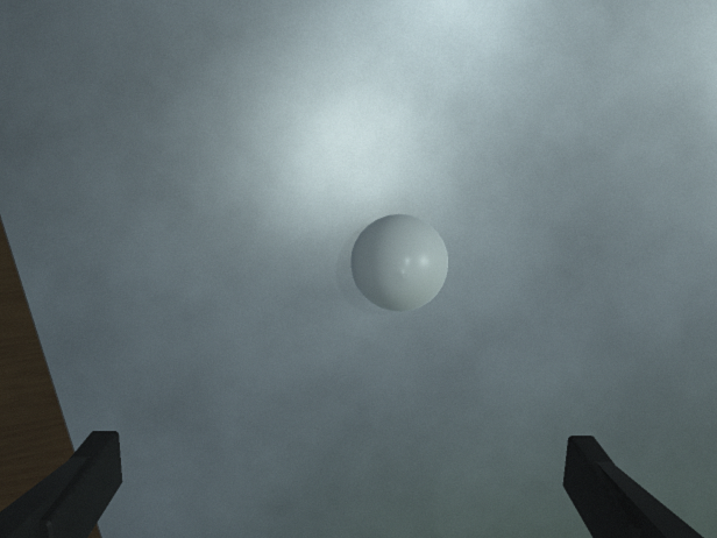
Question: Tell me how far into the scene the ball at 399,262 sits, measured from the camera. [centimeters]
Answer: 24.7 cm

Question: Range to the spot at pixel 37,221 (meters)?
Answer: 0.279 m

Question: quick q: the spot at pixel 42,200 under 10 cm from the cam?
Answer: no

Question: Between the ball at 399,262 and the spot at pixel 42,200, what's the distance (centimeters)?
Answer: 16.5 cm

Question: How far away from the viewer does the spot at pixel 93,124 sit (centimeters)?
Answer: 26.9 cm

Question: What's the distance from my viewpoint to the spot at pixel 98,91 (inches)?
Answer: 10.5 in

